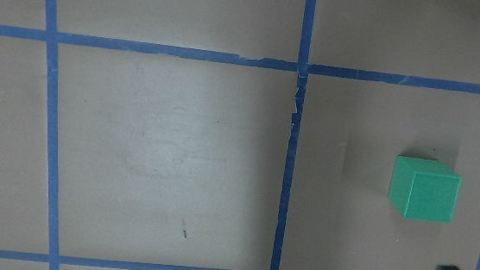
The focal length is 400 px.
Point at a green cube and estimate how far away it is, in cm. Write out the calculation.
Position in the image: (423, 188)
Edges: (390, 184), (459, 195)
Size in the image = sqrt((459 - 390)^2 + (195 - 184)^2) = 70 px
Real size: about 6.7 cm
Depth = focal length * real size / size in the image = 400 * 6.7 / 70 = 38.3 cm
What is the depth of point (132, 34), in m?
0.38
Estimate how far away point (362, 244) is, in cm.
45.4
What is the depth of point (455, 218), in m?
0.45
